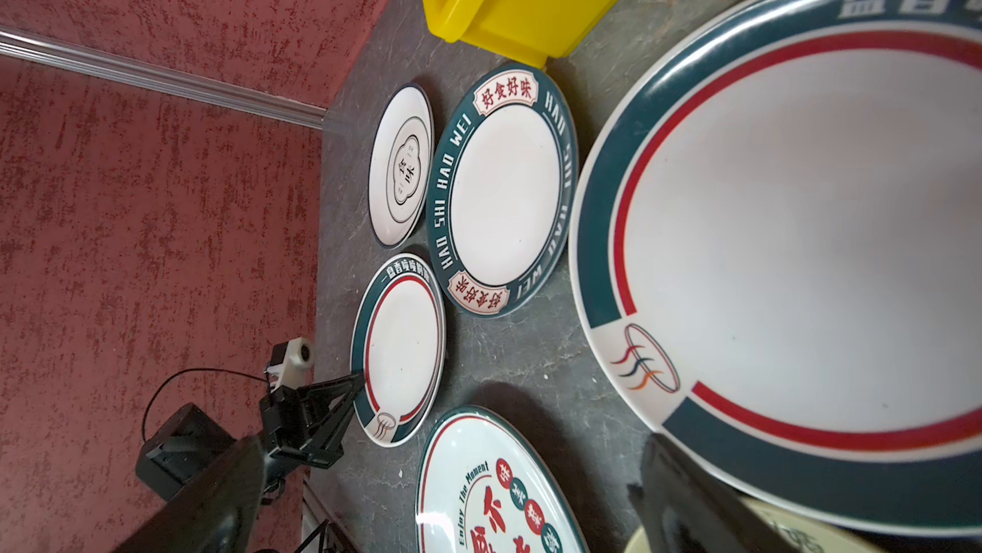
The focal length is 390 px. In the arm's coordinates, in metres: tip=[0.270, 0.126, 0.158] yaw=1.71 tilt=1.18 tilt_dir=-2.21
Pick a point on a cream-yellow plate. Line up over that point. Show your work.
Cream-yellow plate: at (839, 552)
Going straight down, the gripper lands at: (719, 410)
Error right in the picture ≈ 0.031 m
Error up in the picture ≈ -0.036 m
Picture right, in the arm's axes = (cos(yaw), sin(yaw)) = (cos(1.71), sin(1.71)) = (-0.139, 0.990)
Picture up, in the arm's axes = (-sin(yaw), cos(yaw)) = (-0.990, -0.139)
Move = error right × picture right + error up × picture up = 0.031 × (-0.139, 0.990) + (-0.036) × (-0.990, -0.139) = (0.031, 0.036) m
Target = tip + move = (0.270, 0.126) + (0.031, 0.036) = (0.301, 0.162) m
Distance to move = √(0.031² + 0.036²) = 0.048 m
Lined up to begin with (within 0.02 m)? 0.048 ≥ 0.02, so no
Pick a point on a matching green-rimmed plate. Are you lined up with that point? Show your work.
Matching green-rimmed plate: at (397, 352)
Going straight down, the gripper lands at: (719, 410)
Error right in the picture ≈ -0.330 m
Error up in the picture ≈ 0.018 m
Picture right, in the arm's axes = (cos(yaw), sin(yaw)) = (cos(1.71), sin(1.71)) = (-0.139, 0.990)
Picture up, in the arm's axes = (-sin(yaw), cos(yaw)) = (-0.990, -0.139)
Move = error right × picture right + error up × picture up = -0.330 × (-0.139, 0.990) + 0.018 × (-0.990, -0.139) = (0.028, -0.329) m
Target = tip + move = (0.270, 0.126) + (0.028, -0.329) = (0.298, -0.203) m
Distance to move = √(0.028² + (-0.329)²) = 0.330 m
Lined up (within 0.02 m)? 0.330 ≥ 0.02, so no
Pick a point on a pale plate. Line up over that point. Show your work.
Pale plate: at (786, 227)
Going straight down, the gripper lands at: (719, 410)
Error right in the picture ≈ 0.034 m
Error up in the picture ≈ 0.067 m
Picture right, in the arm's axes = (cos(yaw), sin(yaw)) = (cos(1.71), sin(1.71)) = (-0.139, 0.990)
Picture up, in the arm's axes = (-sin(yaw), cos(yaw)) = (-0.990, -0.139)
Move = error right × picture right + error up × picture up = 0.034 × (-0.139, 0.990) + 0.067 × (-0.990, -0.139) = (-0.071, 0.024) m
Target = tip + move = (0.270, 0.126) + (-0.071, 0.024) = (0.199, 0.150) m
Distance to move = √((-0.071)² + 0.024²) = 0.075 m
Lined up to begin with (within 0.02 m)? 0.075 ≥ 0.02, so no
